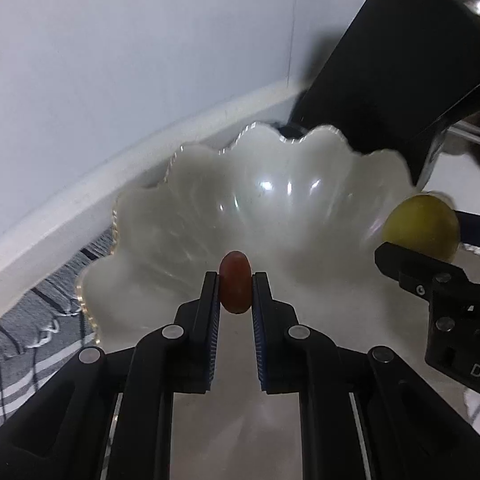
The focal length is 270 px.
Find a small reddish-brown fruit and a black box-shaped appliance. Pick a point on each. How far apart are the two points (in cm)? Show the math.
Small reddish-brown fruit: at (235, 282), depth ≈ 11.1 cm
Black box-shaped appliance: at (395, 72), depth ≈ 17.0 cm
Offset in the image plane ≈ 18.8 cm
Depth offset = 17.0 - 11.1 = 5.9 cm
Straight-line distance = √(offset in the image plane² + depth offset²) = √(18.8² + 5.9²) = 19.7 cm
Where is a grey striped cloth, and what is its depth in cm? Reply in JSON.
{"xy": [29, 327], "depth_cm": 18.3}
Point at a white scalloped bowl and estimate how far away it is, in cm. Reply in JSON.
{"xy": [261, 202], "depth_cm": 23.0}
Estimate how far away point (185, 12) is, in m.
0.166
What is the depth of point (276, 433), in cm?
14.2
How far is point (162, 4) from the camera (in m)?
0.150
